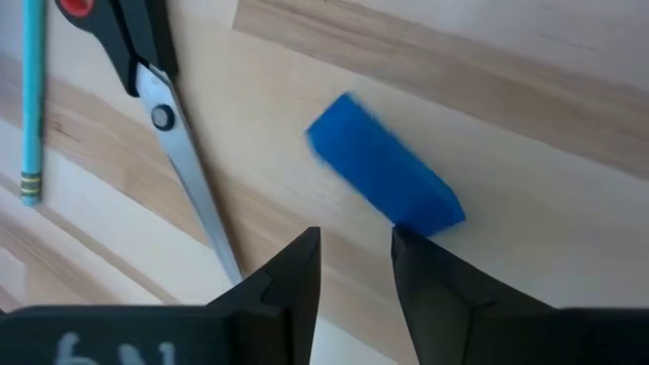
distance the scissors @ x=162, y=112 to the blue eraser @ x=386, y=183:
9.3cm
line length the spot at x=527, y=174 to the spot at x=147, y=191:
15.3cm
sensor-to-spot at x=236, y=135 distance:
12.9cm
distance the spot at x=236, y=135 to the spot at x=260, y=244:
4.5cm
the spot at x=411, y=133 to the spot at x=337, y=172 straight line:
2.8cm
the blue eraser @ x=386, y=183 depth value:
10.6cm
distance from camera to the scissors @ x=162, y=112:
13.1cm
